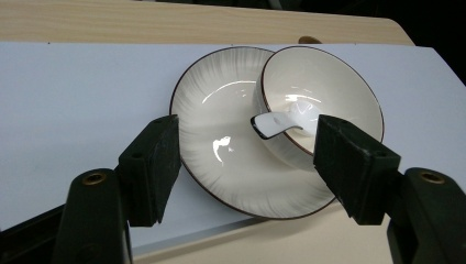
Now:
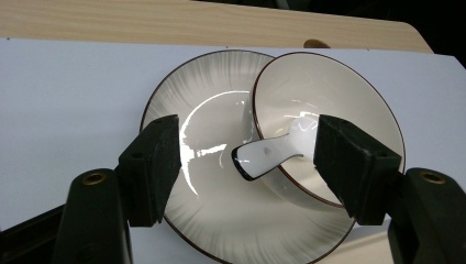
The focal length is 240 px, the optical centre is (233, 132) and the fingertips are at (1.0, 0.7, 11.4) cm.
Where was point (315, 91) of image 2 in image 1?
[311, 79]
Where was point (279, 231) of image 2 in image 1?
[285, 193]
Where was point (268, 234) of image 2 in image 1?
[276, 196]
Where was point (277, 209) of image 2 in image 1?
[282, 177]
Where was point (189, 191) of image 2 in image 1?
[211, 162]
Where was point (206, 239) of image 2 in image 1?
[228, 196]
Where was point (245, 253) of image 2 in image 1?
[259, 208]
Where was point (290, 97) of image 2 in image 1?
[290, 84]
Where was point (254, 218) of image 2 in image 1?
[264, 183]
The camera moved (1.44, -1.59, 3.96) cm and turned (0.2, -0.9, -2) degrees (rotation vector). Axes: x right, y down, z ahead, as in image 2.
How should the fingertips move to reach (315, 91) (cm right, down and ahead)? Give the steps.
Same point in image 1: (311, 79)
Lens distortion: small
Corrected for the turn = (311, 79) rotated by (-0.2, 0.9, 2) degrees = (317, 82)
Shift in y = 82 - 91 = -9 px, too small to triangulate
Depth by eye ≈ 19.4 cm
Right of the camera = (x - centre x) * depth / focal length = (315 - 233) * 19.4 / 240 = 6.6 cm
Down from the camera = (y - centre y) * depth / focal length = (91 - 132) * 19.4 / 240 = -3.3 cm
From the fingertips = (right, down, depth) - fingertips = (6.6, -3.3, 19.4) - (1.0, 0.7, 11.4) = (5.6, -4.0, 8.0) cm
Between the fingers? no
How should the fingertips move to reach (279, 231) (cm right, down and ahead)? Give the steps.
Same point in image 1: (285, 193)
Lens distortion: small
Corrected for the turn = (285, 193) rotated by (-0.2, 0.9, 2) degrees = (287, 196)
Shift in y = 196 - 231 = -35 px
Pixels from centre = 196 - 132 = 64 px
Depth = (focal length * move down - pixels from centre * move ahead) / shift = (240 * (-1.59) - 64 * 3.96) / (-35) = (-381.6 - 253.44) / (-35) = -635.04 / (-35) = 18.1 cm
Right of the camera = (x - centre x) * depth / focal length = (279 - 233) * 18.1 / 240 = 3.5 cm
Down from the camera = (y - centre y) * depth / focal length = (231 - 132) * 18.1 / 240 = 7.5 cm
From the fingertips = (right, down, depth) - fingertips = (3.5, 7.5, 18.1) - (1.0, 0.7, 11.4) = (2.5, 6.8, 6.7) cm
Between the fingers? no
